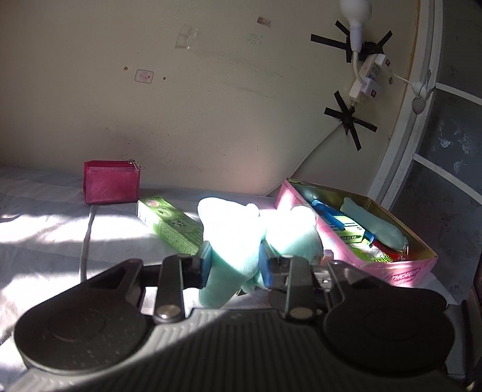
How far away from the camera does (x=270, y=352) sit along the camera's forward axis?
4.4cm

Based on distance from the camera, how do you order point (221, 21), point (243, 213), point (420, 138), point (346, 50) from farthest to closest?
point (420, 138) > point (346, 50) > point (221, 21) > point (243, 213)

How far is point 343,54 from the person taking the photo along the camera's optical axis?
1.427 feet

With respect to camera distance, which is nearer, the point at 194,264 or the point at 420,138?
the point at 194,264

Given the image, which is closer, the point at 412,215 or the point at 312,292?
the point at 312,292

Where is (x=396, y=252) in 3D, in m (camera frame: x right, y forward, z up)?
(0.342, 0.374, -0.121)

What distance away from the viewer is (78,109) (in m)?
0.33

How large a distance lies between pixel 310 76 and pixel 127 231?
0.48 meters

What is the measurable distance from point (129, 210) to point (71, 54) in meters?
0.33

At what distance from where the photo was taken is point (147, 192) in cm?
41.4

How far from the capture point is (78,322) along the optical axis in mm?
46

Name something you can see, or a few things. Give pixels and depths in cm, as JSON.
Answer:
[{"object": "green cardboard carton", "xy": [169, 225], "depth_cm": 29.1}, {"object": "white bedsheet", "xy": [45, 241], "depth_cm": 21.2}, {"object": "pink tin box", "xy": [401, 268], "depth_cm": 27.3}]

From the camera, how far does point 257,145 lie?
49.3cm

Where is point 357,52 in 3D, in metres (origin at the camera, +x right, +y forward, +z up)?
(0.273, 0.369, 0.315)

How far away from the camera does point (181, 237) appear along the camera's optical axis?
0.28 m

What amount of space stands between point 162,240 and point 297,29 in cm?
49.2

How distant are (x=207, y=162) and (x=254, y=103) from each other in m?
0.16
